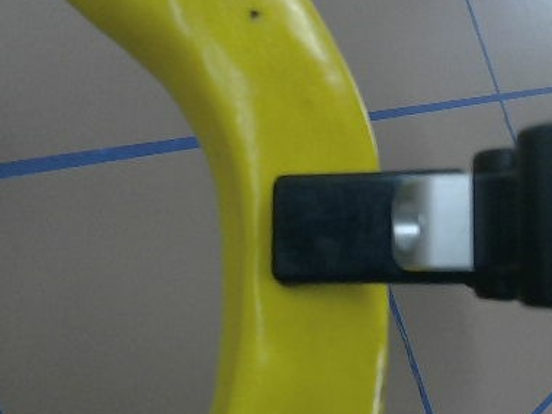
What's the distance from my viewpoint to point (329, 262)? In centimeters, please.
Answer:
It's 11.7 cm away.
Taking point (180, 376) as the reference, how far behind it is point (494, 143) in depth? In centimeters, please.
Answer:
Point (494, 143) sits 44.0 cm further back.
What's the camera depth reading for point (193, 121)? In centimeters, please.
Answer:
About 14.5 cm.
